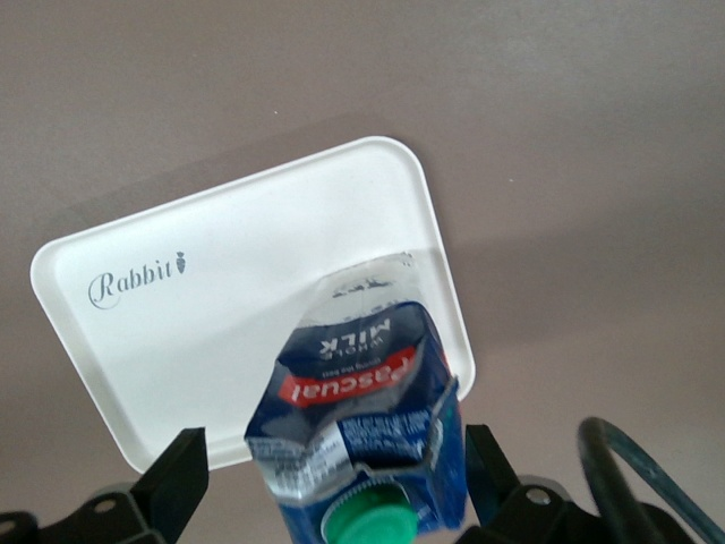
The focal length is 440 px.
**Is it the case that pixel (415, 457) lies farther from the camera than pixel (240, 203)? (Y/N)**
N

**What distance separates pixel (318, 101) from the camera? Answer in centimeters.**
30 cm

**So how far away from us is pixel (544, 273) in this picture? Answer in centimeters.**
33 cm

